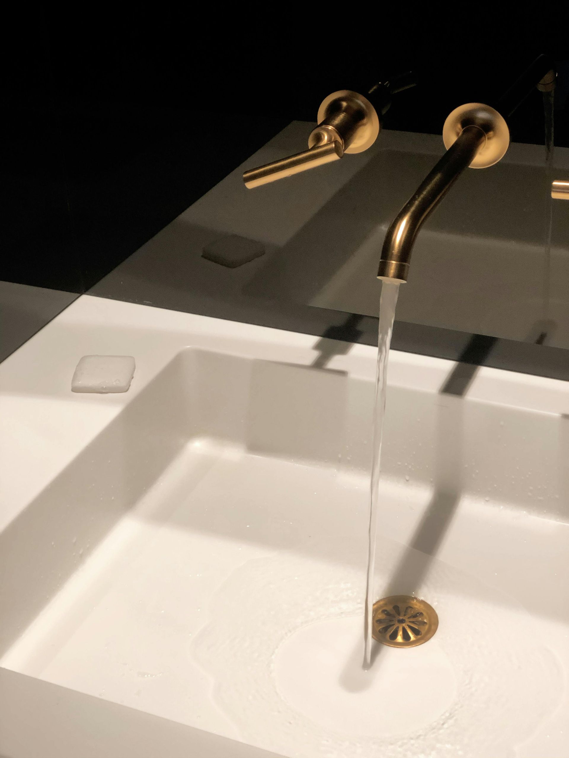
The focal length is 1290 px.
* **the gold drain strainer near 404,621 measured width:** 0.053 metres.
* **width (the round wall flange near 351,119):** 0.057 metres.
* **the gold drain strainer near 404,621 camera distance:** 1.059 metres.
